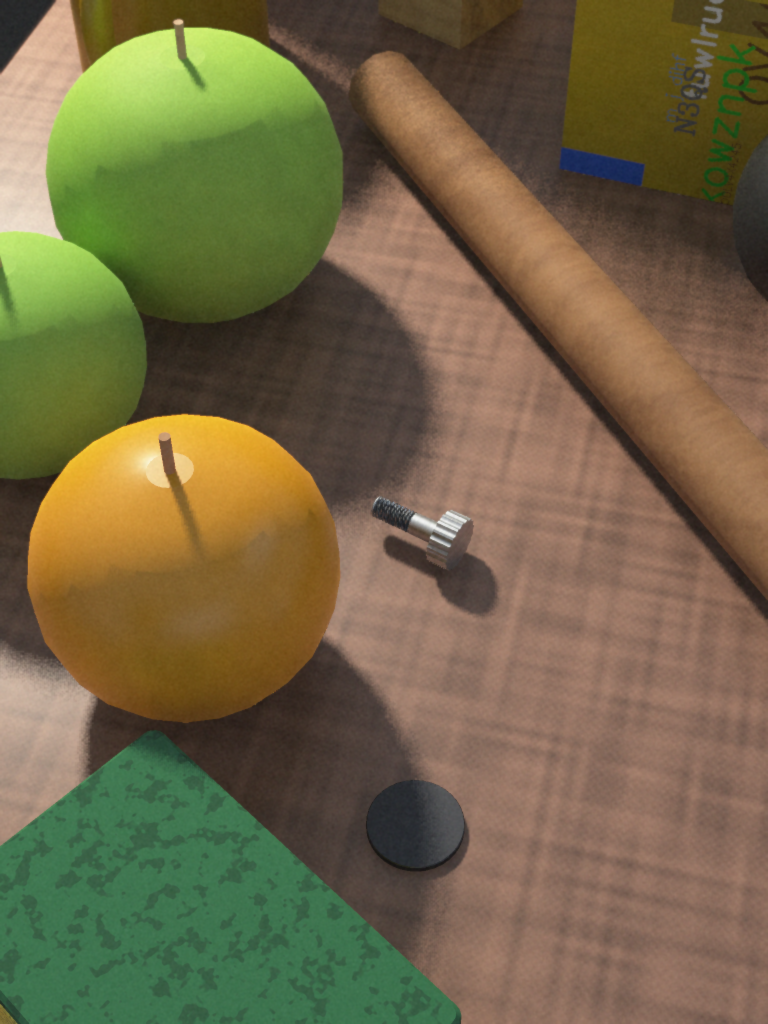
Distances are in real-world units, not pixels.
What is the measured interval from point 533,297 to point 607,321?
2.8 cm

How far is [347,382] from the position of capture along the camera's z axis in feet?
1.379

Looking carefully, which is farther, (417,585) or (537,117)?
(537,117)

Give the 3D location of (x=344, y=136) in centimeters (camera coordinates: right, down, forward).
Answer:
(-1.4, -12.8, 50.0)

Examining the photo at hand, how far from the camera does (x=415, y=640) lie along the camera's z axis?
36.0cm

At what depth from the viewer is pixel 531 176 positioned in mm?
485

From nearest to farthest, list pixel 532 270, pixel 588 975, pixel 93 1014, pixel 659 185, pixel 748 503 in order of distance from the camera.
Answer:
pixel 93 1014 < pixel 588 975 < pixel 748 503 < pixel 532 270 < pixel 659 185

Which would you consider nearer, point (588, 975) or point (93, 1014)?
point (93, 1014)

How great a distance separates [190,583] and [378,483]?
0.105m

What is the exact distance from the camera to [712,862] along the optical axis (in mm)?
320

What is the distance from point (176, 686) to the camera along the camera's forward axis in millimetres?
308

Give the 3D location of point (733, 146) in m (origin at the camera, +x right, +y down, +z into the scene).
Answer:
(0.109, -0.114, 0.457)

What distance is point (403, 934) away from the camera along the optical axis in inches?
12.18

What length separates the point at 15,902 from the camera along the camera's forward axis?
0.913ft

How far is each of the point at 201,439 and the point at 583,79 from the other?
212 millimetres

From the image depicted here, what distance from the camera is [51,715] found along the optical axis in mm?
346

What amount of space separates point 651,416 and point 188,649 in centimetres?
14.6
